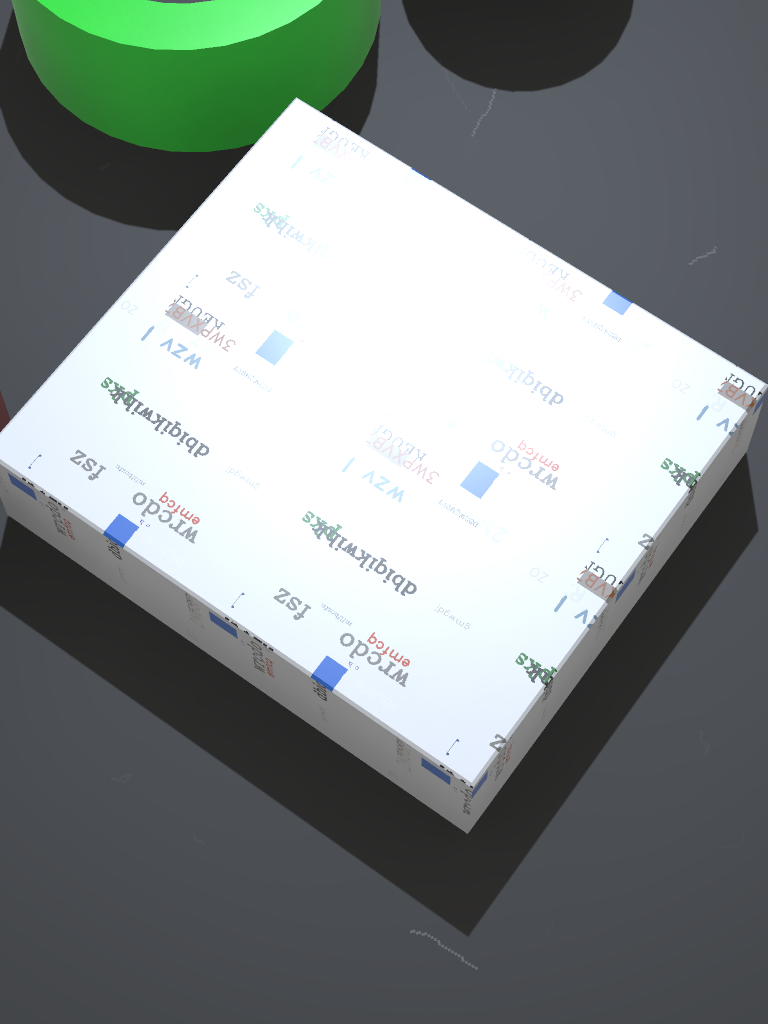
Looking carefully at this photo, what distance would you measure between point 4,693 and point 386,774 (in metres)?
0.099

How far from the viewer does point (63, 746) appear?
0.557m

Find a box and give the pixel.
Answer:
(378, 456)

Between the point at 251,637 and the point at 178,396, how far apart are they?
0.217 ft

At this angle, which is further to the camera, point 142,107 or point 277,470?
point 142,107

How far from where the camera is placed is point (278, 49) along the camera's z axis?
596 mm

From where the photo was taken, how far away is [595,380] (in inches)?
21.84

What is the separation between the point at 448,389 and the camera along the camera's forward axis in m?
0.554

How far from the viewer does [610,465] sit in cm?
54.5

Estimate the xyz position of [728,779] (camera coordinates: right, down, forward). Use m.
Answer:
(0.085, 0.066, 0.553)

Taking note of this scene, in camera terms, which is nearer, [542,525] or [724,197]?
[542,525]

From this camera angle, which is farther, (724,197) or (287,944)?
(724,197)

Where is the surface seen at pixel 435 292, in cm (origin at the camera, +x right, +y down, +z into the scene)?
(1.3, -5.6, 56.5)

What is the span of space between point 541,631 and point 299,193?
0.442ft

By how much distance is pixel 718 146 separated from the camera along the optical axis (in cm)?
62.9

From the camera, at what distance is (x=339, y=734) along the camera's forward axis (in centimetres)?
54.8

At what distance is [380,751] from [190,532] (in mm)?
70

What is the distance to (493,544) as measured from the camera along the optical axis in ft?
1.761
